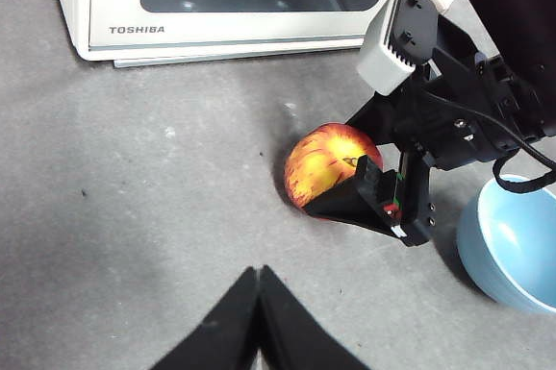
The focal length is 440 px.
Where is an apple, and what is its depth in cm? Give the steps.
Pixel: (321, 161)
Edge pixels: (285, 180), (368, 138)
Apparent size = √((368 - 285)² + (180 - 138)²) = 93 px
True size ≈ 7.3 cm
Depth = focal length · true size / apparent size = 440 · 7.3 / 93 = 34.5 cm
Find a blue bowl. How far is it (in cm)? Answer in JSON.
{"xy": [507, 230], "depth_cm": 42.8}
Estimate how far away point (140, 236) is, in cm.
31.3
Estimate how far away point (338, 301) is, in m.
0.342
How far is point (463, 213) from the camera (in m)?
0.400
